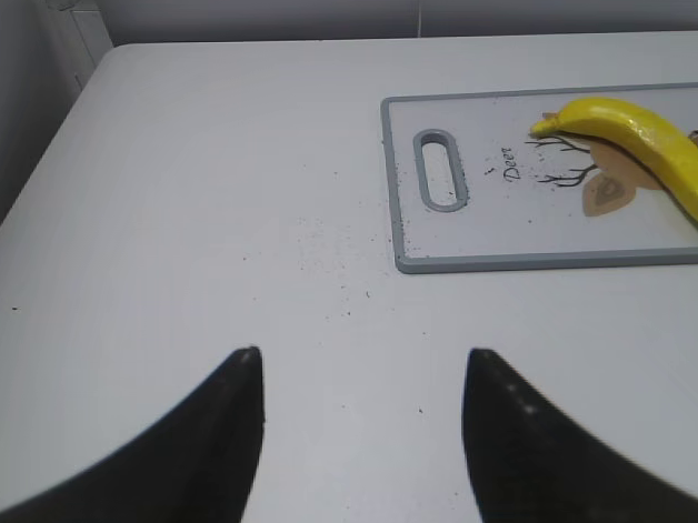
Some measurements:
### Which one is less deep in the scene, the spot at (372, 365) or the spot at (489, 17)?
spot at (372, 365)

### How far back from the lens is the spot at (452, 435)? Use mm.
348

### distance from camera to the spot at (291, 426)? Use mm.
356

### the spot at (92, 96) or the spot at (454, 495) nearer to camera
spot at (454, 495)

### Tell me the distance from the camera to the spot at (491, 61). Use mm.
609

